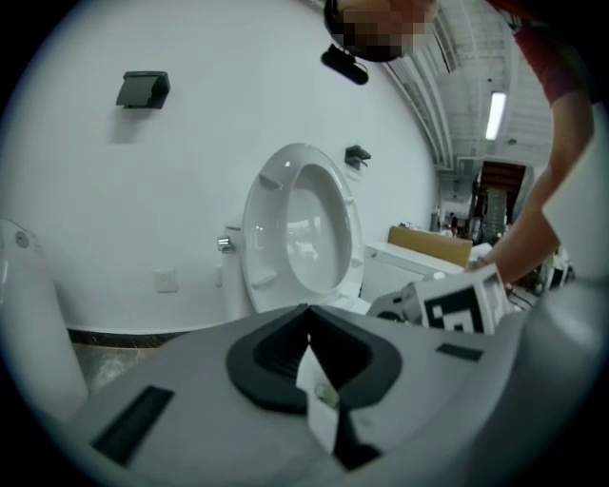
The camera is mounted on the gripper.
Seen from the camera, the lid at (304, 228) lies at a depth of 36.5 cm.
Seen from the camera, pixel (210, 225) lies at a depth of 47.9 cm.
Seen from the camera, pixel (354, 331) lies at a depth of 6.8 cm.
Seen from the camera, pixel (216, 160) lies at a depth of 43.7 cm.
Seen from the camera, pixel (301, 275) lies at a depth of 34.5 cm.
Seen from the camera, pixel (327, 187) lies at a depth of 37.6 cm.
